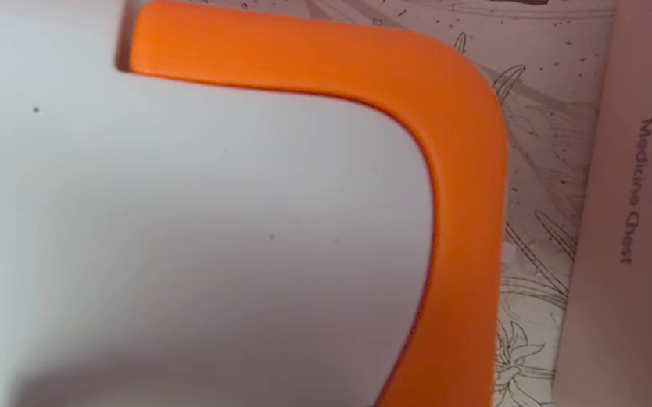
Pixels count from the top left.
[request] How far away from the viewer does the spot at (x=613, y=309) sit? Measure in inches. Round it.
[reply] around 10 in
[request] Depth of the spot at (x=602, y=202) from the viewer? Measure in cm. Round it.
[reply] around 28 cm
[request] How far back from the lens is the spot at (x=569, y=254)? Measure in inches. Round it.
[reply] around 11 in
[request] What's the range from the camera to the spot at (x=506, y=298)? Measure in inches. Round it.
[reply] around 11 in
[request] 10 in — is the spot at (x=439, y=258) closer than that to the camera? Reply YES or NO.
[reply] YES
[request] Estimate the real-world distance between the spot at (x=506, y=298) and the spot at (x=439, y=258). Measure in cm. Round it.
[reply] around 17 cm
